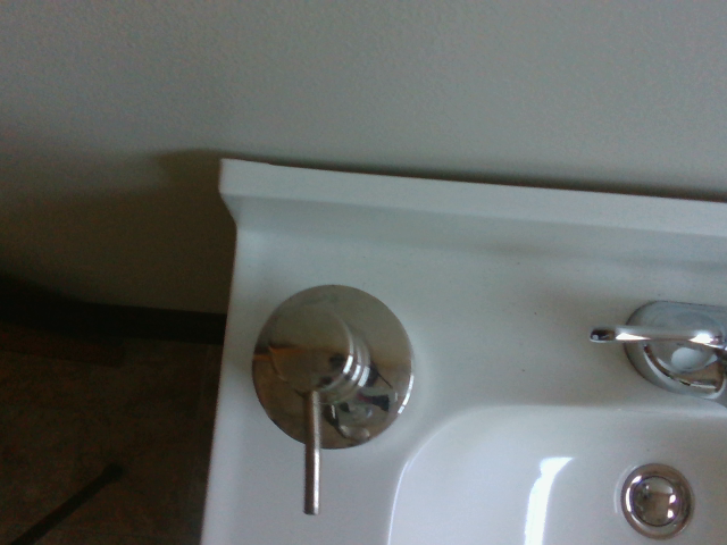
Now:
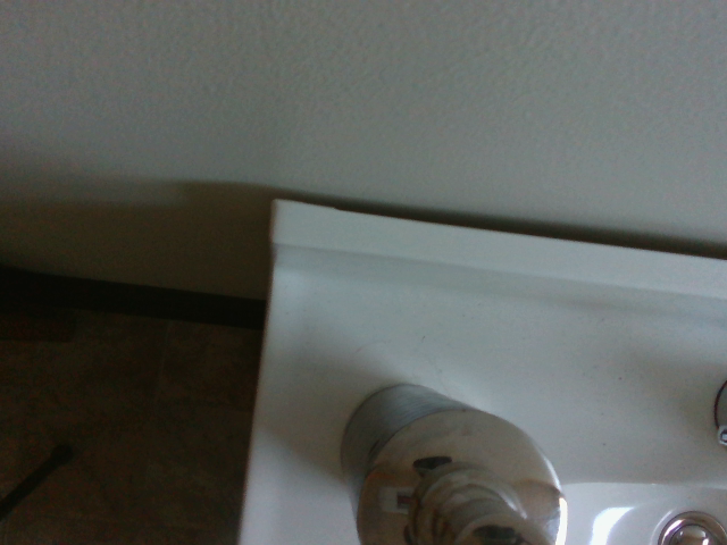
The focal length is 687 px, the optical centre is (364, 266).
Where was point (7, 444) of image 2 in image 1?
[63, 464]
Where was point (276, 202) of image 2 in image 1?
[222, 160]
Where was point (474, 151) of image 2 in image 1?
[339, 94]
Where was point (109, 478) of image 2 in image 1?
[156, 495]
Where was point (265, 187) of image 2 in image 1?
[220, 152]
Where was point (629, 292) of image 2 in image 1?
[520, 227]
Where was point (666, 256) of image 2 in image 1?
[543, 192]
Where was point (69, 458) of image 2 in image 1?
[120, 476]
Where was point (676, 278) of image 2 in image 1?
[552, 210]
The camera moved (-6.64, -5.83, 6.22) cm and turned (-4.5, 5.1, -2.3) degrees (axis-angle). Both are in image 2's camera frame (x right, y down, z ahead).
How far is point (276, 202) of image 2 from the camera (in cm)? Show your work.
In image 1: (222, 160)
Lens distortion: small
With the camera's turn undone = (222, 160) rotated by (4.5, -5.1, 2.3) degrees = (160, 94)
Shift in x = 160 - 276 = -116 px
Pixels from centre = 160 - 364 = -204 px
Depth = (focal length * move right - pixels from centre * move ahead) / shift = (687 * (-6.64) - (-204) * 6.22) / (-116) = (-4561.68 - (-1268.88)) / (-116) = -3292.8 / (-116) = 28.4 cm
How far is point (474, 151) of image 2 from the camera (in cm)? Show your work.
In image 1: (339, 94)
Lens distortion: small
With the camera's turn undone = (339, 94) rotated by (4.5, -5.1, 2.3) degrees = (284, 32)
Shift in x = 284 - 474 = -190 px
Pixels from centre = 284 - 364 = -80 px
Depth = (focal length * move right - pixels from centre * move ahead) / shift = (687 * (-6.64) - (-80) * 6.22) / (-190) = (-4561.68 - (-497.6)) / (-190) = -4064.08 / (-190) = 21.4 cm
